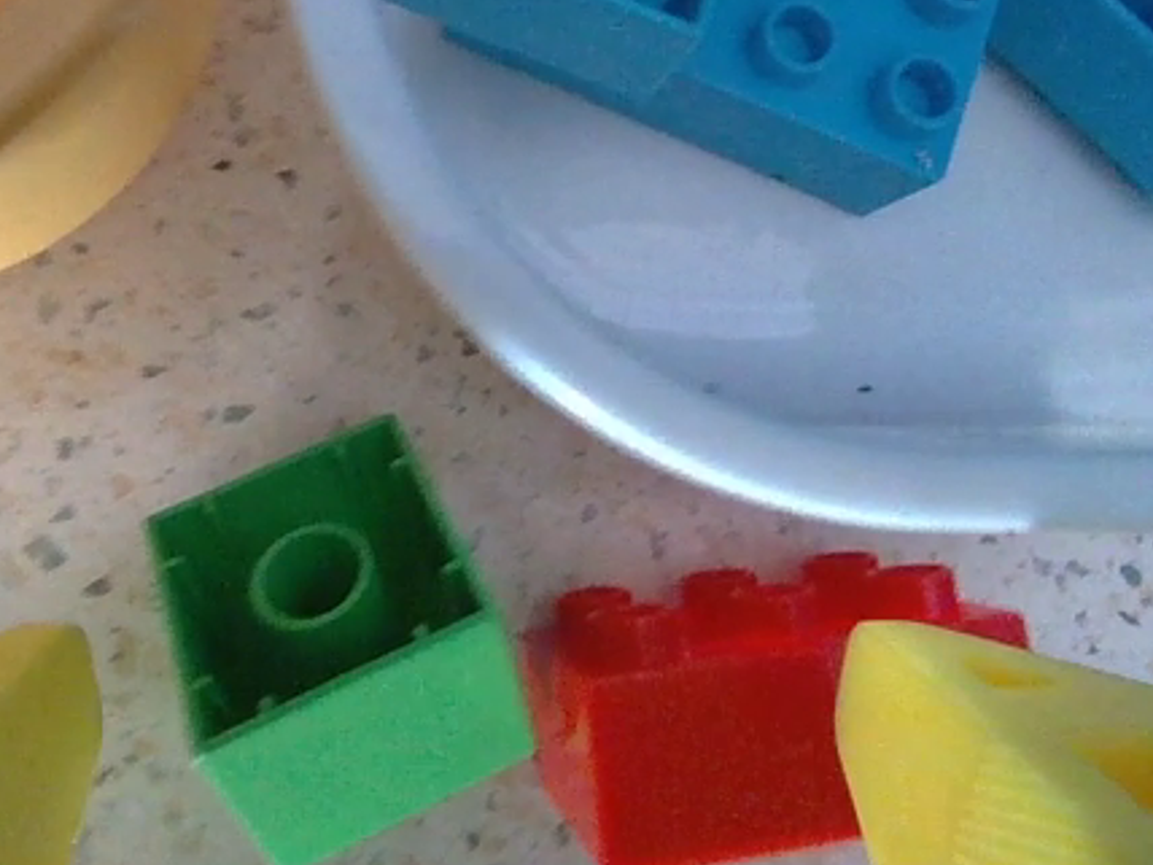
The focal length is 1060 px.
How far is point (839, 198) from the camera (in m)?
0.140
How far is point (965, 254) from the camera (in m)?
0.147
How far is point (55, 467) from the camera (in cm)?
12.9
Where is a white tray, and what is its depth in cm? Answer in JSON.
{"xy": [1014, 348], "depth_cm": 14.6}
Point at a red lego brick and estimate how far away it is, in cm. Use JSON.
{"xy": [682, 718], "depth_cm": 11.2}
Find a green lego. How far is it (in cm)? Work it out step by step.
Location: (373, 658)
Edges: (247, 477), (409, 815)
Size in the image = √((409 - 247)² + (815 - 477)²) = 375 px
Actual size ≈ 3.9 cm
Depth = focal length × actual size / size in the image = 1060 × 3.9 / 375 = 11.0 cm
